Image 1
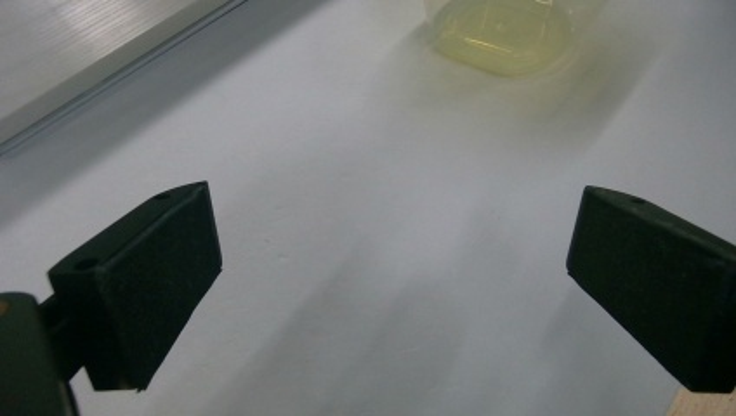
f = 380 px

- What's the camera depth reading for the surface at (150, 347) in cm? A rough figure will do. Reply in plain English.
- In this image, the depth of the surface at (150, 347) is roughly 7 centimetres.
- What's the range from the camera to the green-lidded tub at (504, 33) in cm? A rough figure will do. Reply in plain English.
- Measured from the camera, the green-lidded tub at (504, 33) is 20 centimetres away.
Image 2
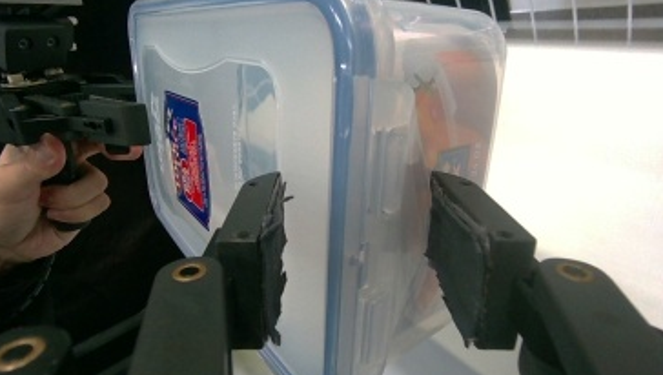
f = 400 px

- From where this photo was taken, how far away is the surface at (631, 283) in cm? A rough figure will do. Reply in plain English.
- The distance from the camera to the surface at (631, 283) is 31 centimetres.
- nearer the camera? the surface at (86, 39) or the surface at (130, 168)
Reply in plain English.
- Out of the surface at (86, 39) and the surface at (130, 168), closest to the camera is the surface at (86, 39).
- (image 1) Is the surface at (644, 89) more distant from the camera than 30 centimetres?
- no
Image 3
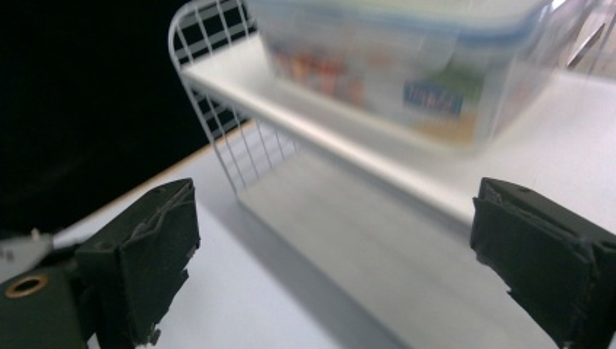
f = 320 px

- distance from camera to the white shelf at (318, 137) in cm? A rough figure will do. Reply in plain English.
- The range from the camera to the white shelf at (318, 137) is 20 centimetres.
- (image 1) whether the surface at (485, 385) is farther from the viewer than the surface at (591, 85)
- no
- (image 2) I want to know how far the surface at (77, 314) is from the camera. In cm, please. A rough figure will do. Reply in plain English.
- The depth at the surface at (77, 314) is 116 centimetres.
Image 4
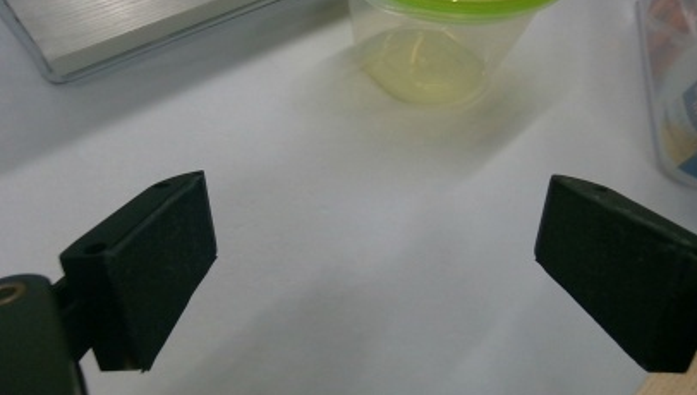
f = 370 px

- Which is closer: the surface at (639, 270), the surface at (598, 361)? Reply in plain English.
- Of the surface at (598, 361) and the surface at (639, 270), the one nearer the lens is the surface at (639, 270).
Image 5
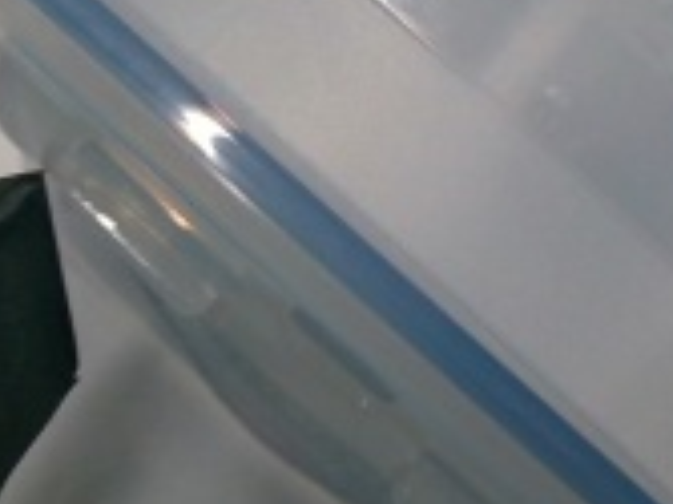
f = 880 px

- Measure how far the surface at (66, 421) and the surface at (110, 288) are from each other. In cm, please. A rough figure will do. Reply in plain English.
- The surface at (110, 288) lies at a distance from the surface at (66, 421) of about 2 centimetres.
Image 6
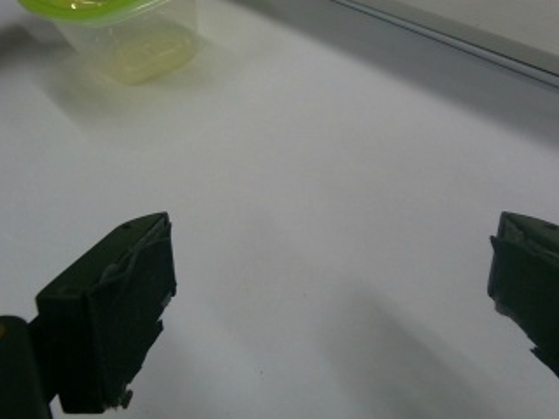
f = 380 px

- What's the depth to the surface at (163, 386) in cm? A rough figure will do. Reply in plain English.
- Relative to the camera, the surface at (163, 386) sits at a depth of 14 centimetres.
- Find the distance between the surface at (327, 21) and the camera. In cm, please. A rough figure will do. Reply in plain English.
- The camera's distance to the surface at (327, 21) comes out to 26 centimetres.
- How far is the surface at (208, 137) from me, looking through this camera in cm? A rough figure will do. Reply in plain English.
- The surface at (208, 137) is at a depth of 21 centimetres.
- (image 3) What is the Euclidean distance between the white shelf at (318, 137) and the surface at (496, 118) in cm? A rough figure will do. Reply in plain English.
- The straight-line distance between the white shelf at (318, 137) and the surface at (496, 118) is 10 centimetres.
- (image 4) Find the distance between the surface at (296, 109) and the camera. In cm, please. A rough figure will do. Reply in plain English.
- Looking through the camera, the surface at (296, 109) is about 19 centimetres away.
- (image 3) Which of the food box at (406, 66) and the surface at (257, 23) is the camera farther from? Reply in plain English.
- Of the food box at (406, 66) and the surface at (257, 23), the camera is farther from the surface at (257, 23).
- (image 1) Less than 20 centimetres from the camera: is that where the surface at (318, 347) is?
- yes
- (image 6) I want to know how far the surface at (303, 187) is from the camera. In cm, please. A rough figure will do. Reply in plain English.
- Relative to the camera, the surface at (303, 187) sits at a depth of 18 centimetres.
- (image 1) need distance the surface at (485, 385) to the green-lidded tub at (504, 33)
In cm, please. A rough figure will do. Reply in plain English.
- The distance from the surface at (485, 385) to the green-lidded tub at (504, 33) is 17 centimetres.
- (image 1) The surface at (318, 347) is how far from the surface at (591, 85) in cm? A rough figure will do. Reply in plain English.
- Measured in 3D, the distance from the surface at (591, 85) to the surface at (318, 347) is 17 centimetres.
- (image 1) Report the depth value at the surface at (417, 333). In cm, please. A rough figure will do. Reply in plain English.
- From where the picture was taken, the surface at (417, 333) is about 13 centimetres away.
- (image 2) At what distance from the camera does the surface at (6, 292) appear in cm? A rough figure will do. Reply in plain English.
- Relative to the camera, the surface at (6, 292) sits at a depth of 32 centimetres.
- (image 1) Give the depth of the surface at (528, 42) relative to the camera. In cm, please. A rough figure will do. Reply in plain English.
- Measured from the camera, the surface at (528, 42) is 19 centimetres away.
